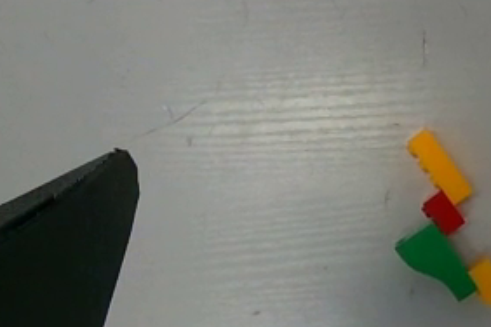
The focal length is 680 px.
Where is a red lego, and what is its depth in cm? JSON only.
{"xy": [441, 211], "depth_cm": 27.2}
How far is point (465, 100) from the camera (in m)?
0.291
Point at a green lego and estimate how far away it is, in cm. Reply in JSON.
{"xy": [425, 251], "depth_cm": 27.1}
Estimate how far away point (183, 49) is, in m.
0.306
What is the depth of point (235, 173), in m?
0.297
